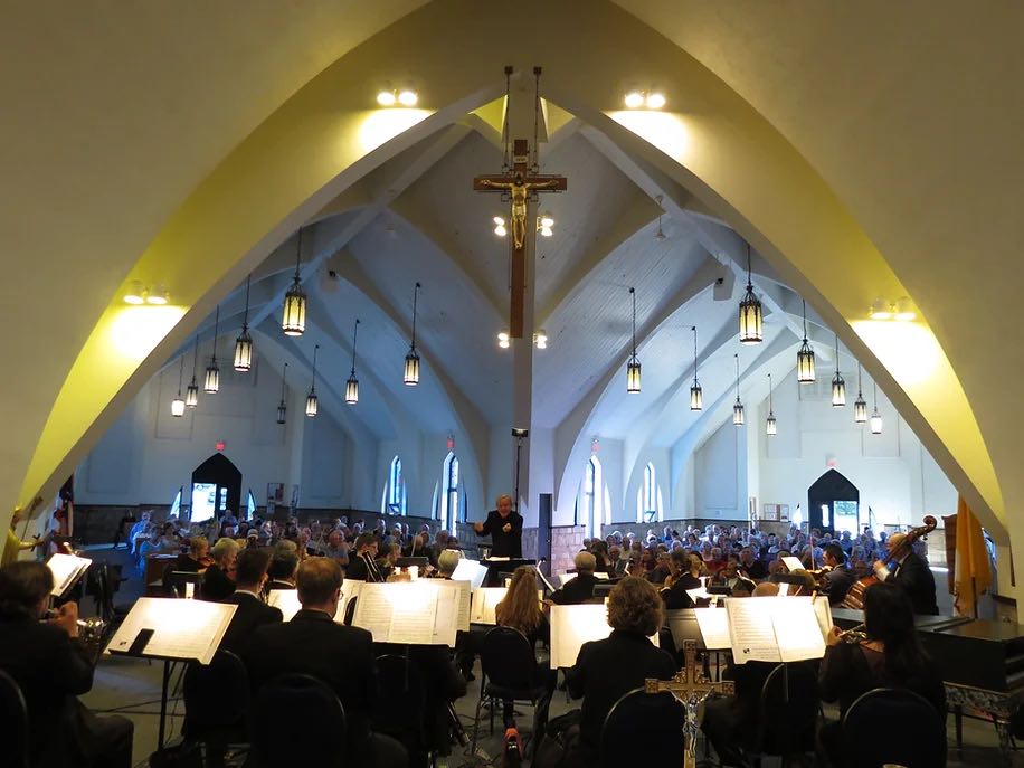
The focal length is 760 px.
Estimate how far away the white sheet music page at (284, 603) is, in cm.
500.4
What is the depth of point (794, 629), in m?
4.04
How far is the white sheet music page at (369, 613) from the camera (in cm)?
433.6
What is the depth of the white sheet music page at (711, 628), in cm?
454.7
